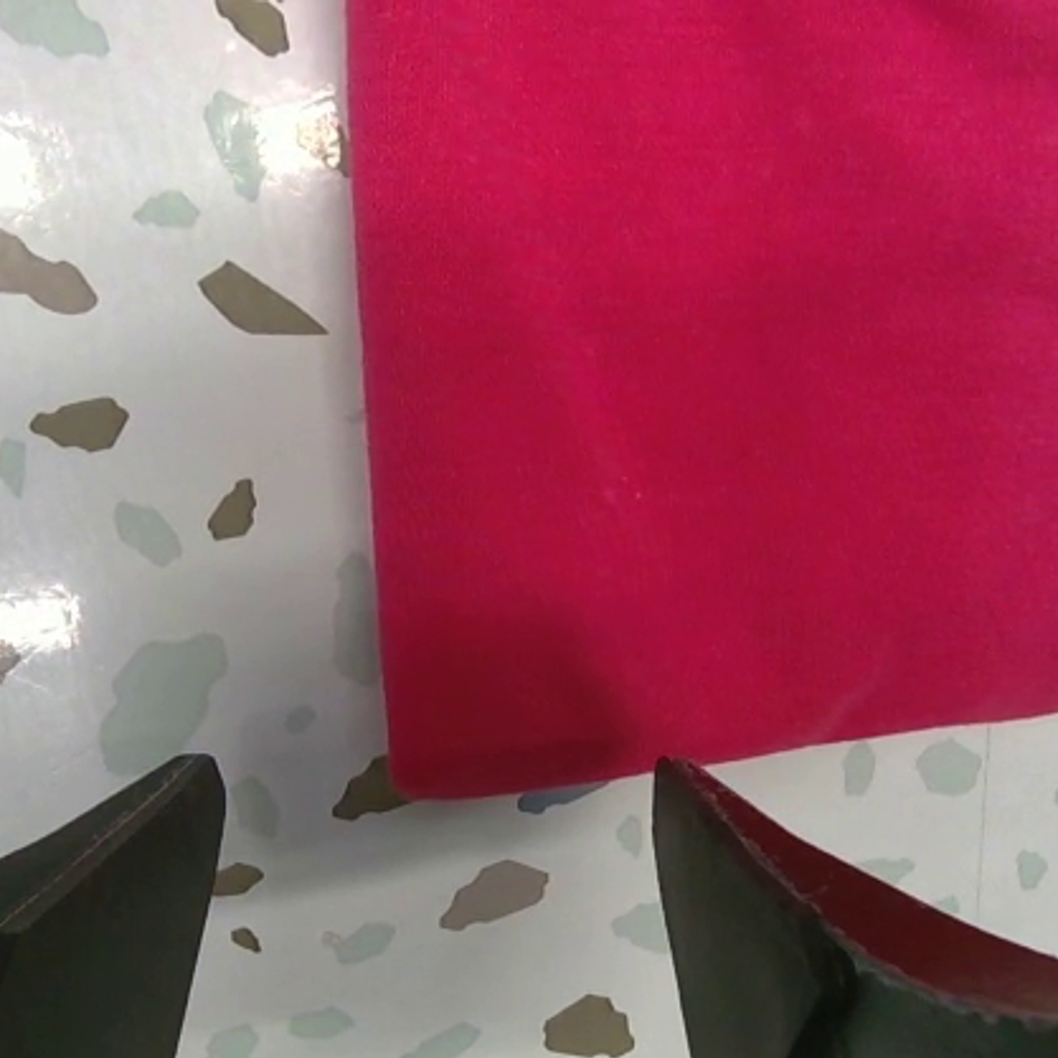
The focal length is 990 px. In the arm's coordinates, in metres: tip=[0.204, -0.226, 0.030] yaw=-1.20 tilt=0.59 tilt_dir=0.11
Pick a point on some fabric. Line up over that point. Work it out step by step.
Fabric: at (823, 356)
Going straight down, the gripper lands at: (421, 741)
Gap right in the picture ≈ 0.066 m
Gap up in the picture ≈ 0.061 m
Picture right, in the arm's axes = (cos(yaw), sin(yaw)) = (cos(-1.20), sin(-1.20)) = (0.362, -0.932)
Picture up, in the arm's axes = (-sin(yaw), cos(yaw)) = (0.932, 0.362)
Move = gap right × picture right + gap up × picture up = 0.066 × (0.362, -0.932) + 0.061 × (0.932, 0.362) = (0.081, -0.039) m
New position = tip + move = (0.204, -0.226) + (0.081, -0.039) = (0.285, -0.265) m
Length of the move = √(0.081² + (-0.039)²) = 0.090 m
Lined up before moving (within 0.02 m)? 0.090 ≥ 0.02, so no
